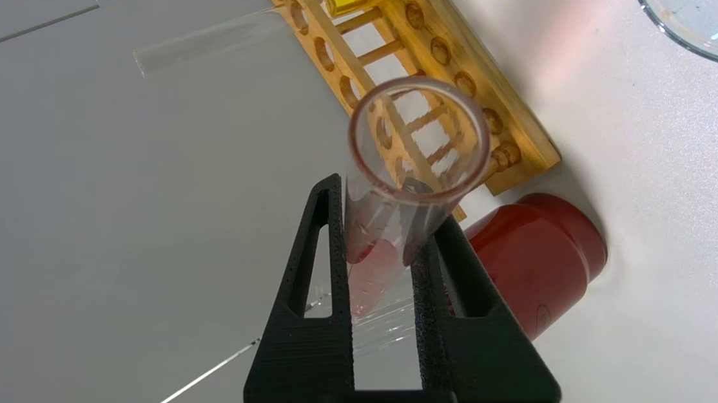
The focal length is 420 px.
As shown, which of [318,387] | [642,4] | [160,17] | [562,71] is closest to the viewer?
[318,387]

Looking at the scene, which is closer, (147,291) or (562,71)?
(562,71)

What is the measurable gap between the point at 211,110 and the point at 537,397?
44.1 centimetres

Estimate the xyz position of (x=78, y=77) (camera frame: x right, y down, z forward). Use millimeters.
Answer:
(-292, -129, 416)

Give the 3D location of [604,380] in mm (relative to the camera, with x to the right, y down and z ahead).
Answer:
(200, 146, 346)

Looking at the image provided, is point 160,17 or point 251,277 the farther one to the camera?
point 160,17

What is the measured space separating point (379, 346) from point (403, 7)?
0.315 metres

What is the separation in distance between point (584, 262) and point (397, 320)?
8.70 inches

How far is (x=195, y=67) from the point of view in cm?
45.2

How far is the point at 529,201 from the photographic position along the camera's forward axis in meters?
0.287

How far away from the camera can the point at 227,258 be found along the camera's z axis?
0.409 m

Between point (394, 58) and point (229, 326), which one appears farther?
point (229, 326)

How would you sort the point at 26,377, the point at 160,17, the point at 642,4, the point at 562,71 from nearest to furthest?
the point at 642,4 < the point at 562,71 < the point at 26,377 < the point at 160,17

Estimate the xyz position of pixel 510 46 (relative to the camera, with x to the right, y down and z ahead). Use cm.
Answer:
(9.0, -9.3, 25.3)

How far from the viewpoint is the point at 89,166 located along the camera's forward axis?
397 mm

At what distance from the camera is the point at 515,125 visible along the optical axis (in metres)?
0.264

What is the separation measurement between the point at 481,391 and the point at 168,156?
0.420 metres

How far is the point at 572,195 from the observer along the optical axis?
0.894 feet

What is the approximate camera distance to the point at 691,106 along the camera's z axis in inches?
7.48

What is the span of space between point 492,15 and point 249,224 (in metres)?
0.290

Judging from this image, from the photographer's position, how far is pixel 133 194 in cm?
40.1

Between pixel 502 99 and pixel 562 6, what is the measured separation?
62mm

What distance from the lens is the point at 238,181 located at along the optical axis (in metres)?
0.431
